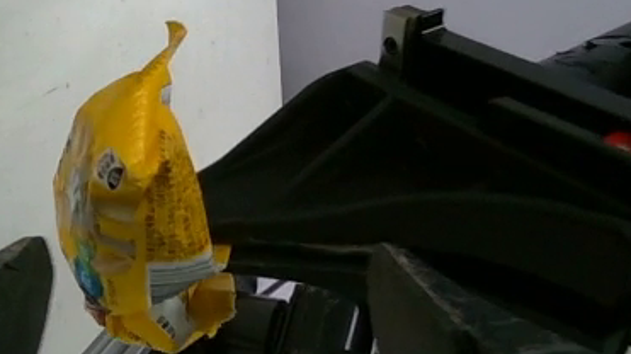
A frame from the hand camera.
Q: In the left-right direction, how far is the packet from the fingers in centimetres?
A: 1.4 cm left
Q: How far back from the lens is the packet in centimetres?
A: 15.9 cm
